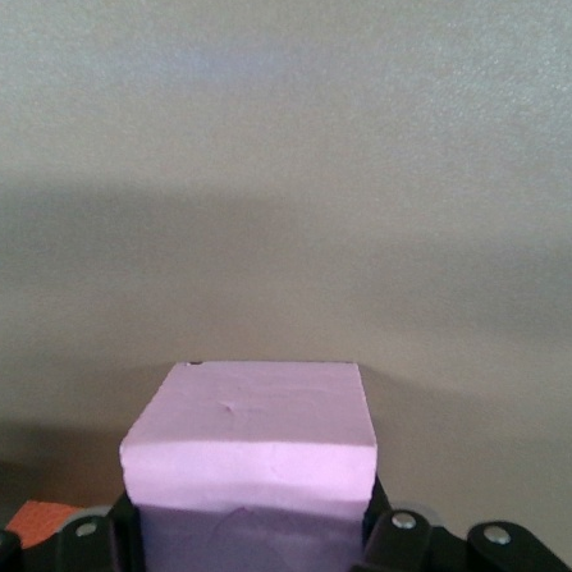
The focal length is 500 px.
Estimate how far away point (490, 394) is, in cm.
17.4
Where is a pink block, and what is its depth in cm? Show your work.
Pixel: (251, 456)
Opposite edges: (124, 479), (373, 479)
Apparent span = 373 - 124 = 249 px
Actual span ~ 5.8 cm
Distance = focal length * actual span / apparent span = 500 * 5.8 / 249 = 11.6 cm
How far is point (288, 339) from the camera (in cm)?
17.1
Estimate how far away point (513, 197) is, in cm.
15.6
